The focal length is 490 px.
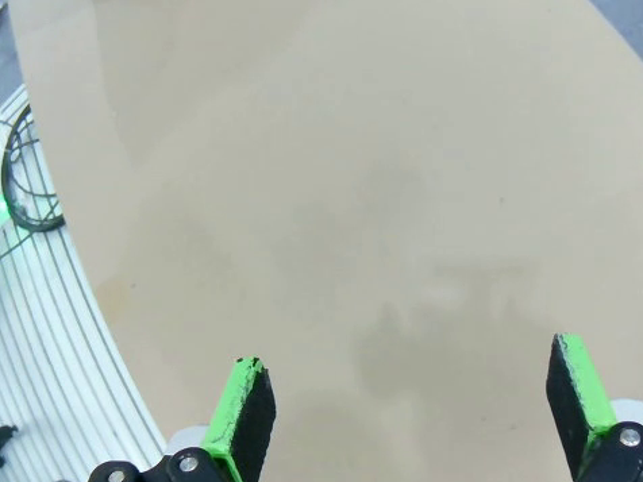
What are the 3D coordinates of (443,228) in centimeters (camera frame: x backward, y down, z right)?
(-42.0, -1.1, 10.7)

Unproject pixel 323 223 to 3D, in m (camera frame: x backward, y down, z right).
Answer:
(-0.441, -0.016, 0.002)

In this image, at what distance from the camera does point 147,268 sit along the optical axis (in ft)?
1.524

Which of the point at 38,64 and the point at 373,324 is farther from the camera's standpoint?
the point at 38,64

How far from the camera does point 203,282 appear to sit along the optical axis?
1.477ft

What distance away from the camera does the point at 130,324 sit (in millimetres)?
455

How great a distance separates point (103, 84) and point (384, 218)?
1.223 ft

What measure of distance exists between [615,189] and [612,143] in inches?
1.85

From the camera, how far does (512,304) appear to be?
39.5 cm

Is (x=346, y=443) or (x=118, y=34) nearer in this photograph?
(x=346, y=443)

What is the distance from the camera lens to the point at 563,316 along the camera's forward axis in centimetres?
38.4

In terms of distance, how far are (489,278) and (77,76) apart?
531 millimetres

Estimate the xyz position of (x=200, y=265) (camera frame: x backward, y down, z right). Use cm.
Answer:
(-45.4, 2.3, -11.4)

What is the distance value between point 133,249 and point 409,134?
0.294m

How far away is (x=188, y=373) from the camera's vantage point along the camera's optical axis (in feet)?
1.421

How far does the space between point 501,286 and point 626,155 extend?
0.598 feet

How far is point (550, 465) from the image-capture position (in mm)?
358

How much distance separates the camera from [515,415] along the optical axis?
37.4cm

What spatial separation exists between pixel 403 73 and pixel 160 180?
10.51 inches

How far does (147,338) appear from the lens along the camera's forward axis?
448 millimetres
